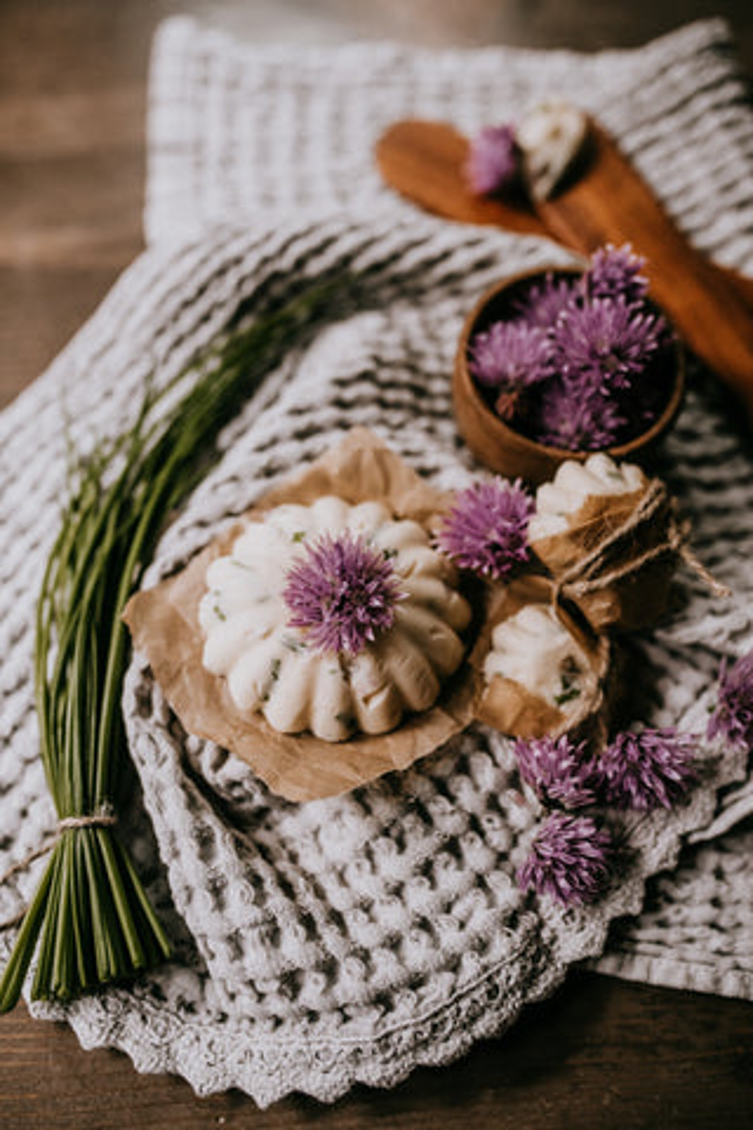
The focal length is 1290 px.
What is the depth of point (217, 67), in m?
0.47
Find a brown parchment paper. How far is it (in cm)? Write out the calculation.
Position in the image: (210, 693)
Endpoints: (257, 773), (356, 429)
Apparent size = sqrt((356 - 257)**2 + (773 - 429)**2) = 358 px
Actual size ~ 9.8 cm
Distance from the camera = focal length * actual size / apparent size = 1290 * 9.8 / 358 = 35.3 cm
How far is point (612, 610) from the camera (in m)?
0.34
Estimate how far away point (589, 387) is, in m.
0.35
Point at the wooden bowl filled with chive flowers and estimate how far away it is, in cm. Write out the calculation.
Position in the image: (565, 368)
Endpoints: (460, 429), (662, 314)
Apparent size = sqrt((662 - 460)**2 + (429 - 314)**2) = 232 px
Actual size ~ 6.5 cm
Distance from the camera = focal length * actual size / apparent size = 1290 * 6.5 / 232 = 36.1 cm
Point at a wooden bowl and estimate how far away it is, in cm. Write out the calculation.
Position in the image: (514, 441)
Endpoints: (455, 375), (664, 429)
Apparent size = sqrt((664 - 455)**2 + (429 - 375)**2) = 216 px
Actual size ~ 6.1 cm
Distance from the camera = focal length * actual size / apparent size = 1290 * 6.1 / 216 = 36.4 cm
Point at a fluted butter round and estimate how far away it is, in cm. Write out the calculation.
Position in the image: (288, 648)
Endpoints: (201, 615), (460, 636)
Apparent size = sqrt((460 - 201)**2 + (636 - 615)**2) = 260 px
Actual size ~ 6.9 cm
Distance from the camera = focal length * actual size / apparent size = 1290 * 6.9 / 260 = 34.2 cm
